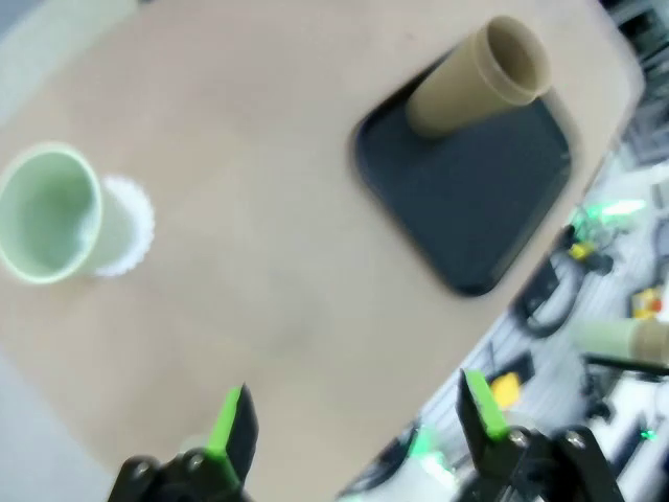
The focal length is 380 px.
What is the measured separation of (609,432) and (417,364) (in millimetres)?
717

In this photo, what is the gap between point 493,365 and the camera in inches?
25.41

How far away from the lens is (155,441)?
34.6cm

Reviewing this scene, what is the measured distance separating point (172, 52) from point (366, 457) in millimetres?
521

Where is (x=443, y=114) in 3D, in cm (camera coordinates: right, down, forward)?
(11.8, -15.3, 38.0)

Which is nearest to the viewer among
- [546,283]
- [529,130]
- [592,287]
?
[529,130]

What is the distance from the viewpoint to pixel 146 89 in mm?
350

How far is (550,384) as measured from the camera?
69.6 centimetres

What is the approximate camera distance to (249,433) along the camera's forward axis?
118 millimetres

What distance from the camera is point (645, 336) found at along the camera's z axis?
0.531 meters

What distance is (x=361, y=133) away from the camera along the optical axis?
0.404 metres

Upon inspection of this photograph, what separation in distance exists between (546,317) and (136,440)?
0.737 m

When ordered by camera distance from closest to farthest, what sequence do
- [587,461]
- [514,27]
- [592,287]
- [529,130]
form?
[587,461] → [514,27] → [529,130] → [592,287]

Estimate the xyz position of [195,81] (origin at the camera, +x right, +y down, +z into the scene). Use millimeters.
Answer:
(-150, -191, 365)

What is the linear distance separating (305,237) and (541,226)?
34.1 cm

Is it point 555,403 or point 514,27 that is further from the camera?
point 555,403

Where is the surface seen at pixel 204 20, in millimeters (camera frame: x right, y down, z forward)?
(-151, -274, 364)

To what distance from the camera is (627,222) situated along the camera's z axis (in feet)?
2.215

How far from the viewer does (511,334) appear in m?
0.659

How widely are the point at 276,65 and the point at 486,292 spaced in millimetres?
370

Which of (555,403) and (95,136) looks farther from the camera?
(555,403)

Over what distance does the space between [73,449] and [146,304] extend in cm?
20.1

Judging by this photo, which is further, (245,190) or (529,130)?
(529,130)
